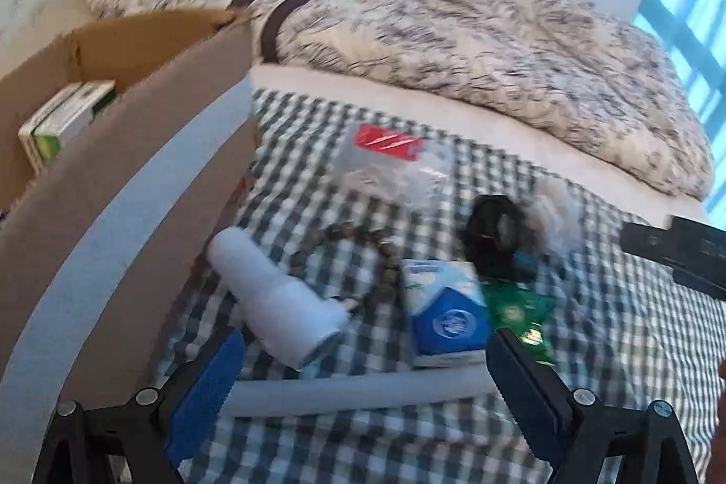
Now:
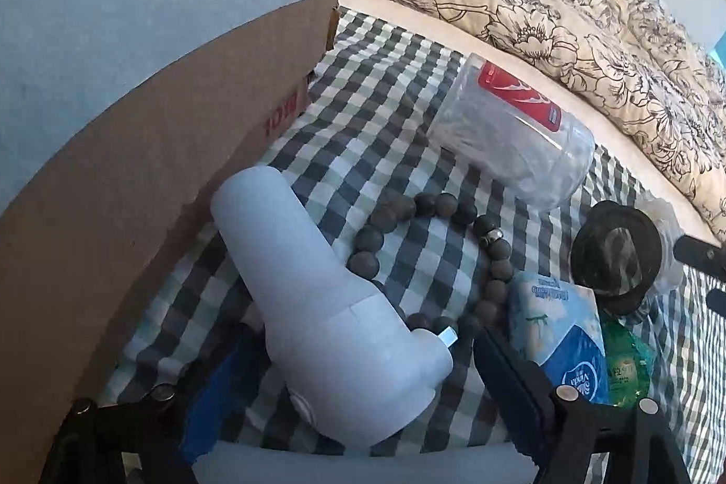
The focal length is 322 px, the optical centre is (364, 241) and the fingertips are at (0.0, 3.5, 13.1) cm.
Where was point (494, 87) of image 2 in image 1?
[366, 144]
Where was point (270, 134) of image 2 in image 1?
[234, 207]
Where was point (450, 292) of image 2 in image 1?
[356, 282]
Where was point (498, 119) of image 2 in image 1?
[378, 163]
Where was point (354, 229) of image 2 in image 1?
[289, 254]
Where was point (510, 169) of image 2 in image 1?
[393, 195]
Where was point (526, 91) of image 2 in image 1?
[392, 138]
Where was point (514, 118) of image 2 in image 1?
[382, 162]
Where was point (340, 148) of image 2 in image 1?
[277, 207]
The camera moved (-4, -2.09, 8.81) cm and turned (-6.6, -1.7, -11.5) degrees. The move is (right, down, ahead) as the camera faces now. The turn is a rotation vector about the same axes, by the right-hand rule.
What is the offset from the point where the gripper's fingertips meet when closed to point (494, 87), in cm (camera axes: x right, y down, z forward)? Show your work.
Match in image 1: (366, 144)
Lens distortion: too large to triangulate
Estimated depth ≈ 13.9 cm
Right of the camera ≈ 6.5 cm
Down from the camera ≈ -7.7 cm
Offset = (right, down, depth) − fingertips = (6.5, -7.7, 13.9) − (0.0, 3.5, 13.1) = (6.5, -11.2, 0.8) cm
Between the fingers? no
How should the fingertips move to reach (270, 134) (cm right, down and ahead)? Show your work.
Match in image 1: (234, 207)
Lens distortion: too large to triangulate
Estimated depth ≈ 14.4 cm
Right of the camera ≈ -4.5 cm
Down from the camera ≈ -5.1 cm
Offset = (right, down, depth) − fingertips = (-4.5, -5.1, 14.4) − (0.0, 3.5, 13.1) = (-4.5, -8.6, 1.3) cm
Between the fingers? no
